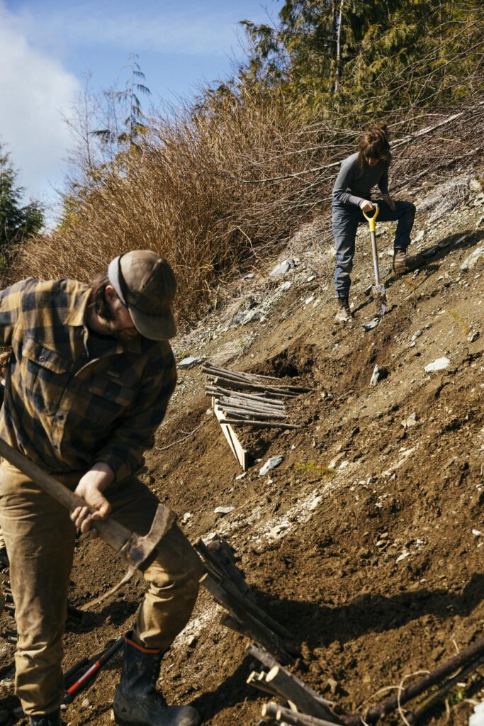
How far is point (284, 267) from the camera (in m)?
8.859
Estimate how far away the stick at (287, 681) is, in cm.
245.1
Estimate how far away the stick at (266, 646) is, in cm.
277.7
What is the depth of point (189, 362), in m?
7.949
